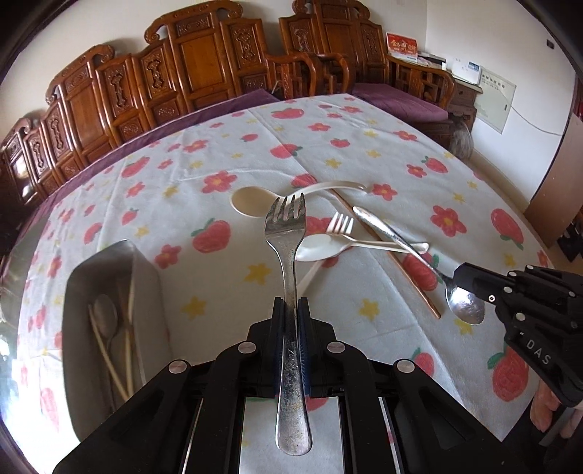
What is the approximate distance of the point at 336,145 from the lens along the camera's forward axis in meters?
0.357

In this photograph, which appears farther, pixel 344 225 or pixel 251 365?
pixel 344 225

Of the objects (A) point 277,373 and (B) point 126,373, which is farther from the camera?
(B) point 126,373

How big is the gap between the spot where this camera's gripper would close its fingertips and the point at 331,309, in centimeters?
7.4

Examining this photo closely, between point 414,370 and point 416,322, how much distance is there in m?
0.138

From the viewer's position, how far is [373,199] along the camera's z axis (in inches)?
10.64

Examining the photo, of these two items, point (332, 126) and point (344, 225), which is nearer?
point (344, 225)

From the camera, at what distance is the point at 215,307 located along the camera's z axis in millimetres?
200

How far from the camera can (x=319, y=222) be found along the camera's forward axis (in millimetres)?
253

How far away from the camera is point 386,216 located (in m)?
0.253

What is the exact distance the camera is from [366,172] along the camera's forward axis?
1.007 feet

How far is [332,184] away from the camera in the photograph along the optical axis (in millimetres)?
257

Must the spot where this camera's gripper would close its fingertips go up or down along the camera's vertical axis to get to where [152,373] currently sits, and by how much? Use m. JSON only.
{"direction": "down", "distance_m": 0.058}

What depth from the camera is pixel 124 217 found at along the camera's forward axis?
0.961ft

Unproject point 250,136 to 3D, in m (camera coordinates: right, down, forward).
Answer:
(-0.080, -0.221, 0.400)

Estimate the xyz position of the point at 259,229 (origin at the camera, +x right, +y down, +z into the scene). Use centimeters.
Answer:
(-3.6, -2.1, 25.3)

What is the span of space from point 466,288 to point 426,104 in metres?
1.146

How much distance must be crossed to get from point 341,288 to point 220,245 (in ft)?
0.456

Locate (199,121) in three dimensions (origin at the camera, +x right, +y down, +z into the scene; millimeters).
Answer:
(-382, -527, 775)

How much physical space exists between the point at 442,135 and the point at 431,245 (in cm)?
108.6

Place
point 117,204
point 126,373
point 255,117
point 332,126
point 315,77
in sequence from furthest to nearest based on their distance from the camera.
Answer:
point 315,77 → point 255,117 → point 332,126 → point 117,204 → point 126,373

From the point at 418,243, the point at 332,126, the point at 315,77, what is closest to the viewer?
the point at 418,243

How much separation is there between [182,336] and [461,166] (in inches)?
20.34

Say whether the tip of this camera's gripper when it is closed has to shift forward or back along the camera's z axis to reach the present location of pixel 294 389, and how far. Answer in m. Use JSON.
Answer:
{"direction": "back", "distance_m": 0.048}

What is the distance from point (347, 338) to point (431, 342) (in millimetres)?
82

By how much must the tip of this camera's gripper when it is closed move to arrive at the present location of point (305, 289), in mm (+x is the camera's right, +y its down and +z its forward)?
(14, 4, 75)

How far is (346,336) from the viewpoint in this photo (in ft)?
0.579
